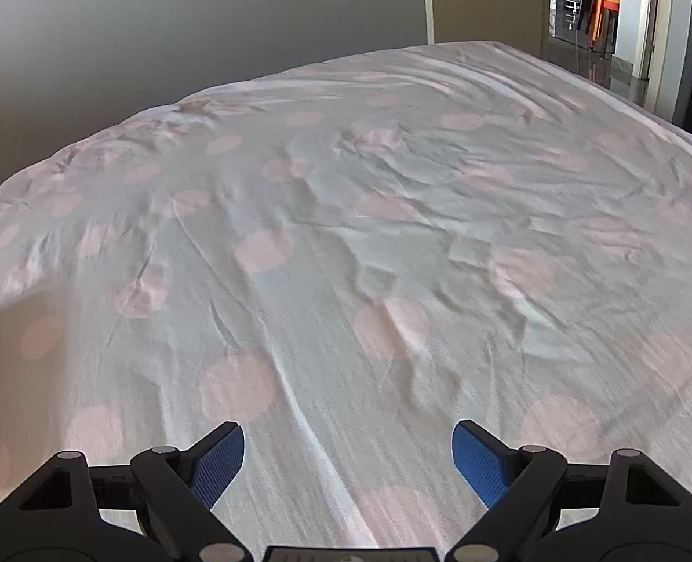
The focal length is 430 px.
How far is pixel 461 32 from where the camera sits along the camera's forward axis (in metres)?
1.639

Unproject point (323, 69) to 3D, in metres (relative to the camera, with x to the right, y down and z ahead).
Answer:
(-0.055, -0.518, 0.964)

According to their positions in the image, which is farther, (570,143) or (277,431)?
(570,143)

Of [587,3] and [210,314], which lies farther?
[587,3]

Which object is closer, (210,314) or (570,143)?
(210,314)

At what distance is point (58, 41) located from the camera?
1219mm

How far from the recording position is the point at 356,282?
1.399ft

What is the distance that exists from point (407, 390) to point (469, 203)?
0.266 m

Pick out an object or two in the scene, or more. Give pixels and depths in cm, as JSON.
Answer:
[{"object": "bed sheet", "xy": [325, 218], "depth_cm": 51.2}]

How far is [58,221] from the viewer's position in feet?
2.041

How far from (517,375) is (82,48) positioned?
1813 mm

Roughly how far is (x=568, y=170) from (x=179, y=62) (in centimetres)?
153.1

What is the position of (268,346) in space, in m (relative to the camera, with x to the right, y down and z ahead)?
(-0.069, 0.058, 0.381)

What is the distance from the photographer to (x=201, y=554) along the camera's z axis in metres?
0.056

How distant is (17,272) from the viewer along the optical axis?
53.6 centimetres

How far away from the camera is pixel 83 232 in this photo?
0.576 m

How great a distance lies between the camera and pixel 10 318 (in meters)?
0.461

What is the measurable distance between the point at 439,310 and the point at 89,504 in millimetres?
349
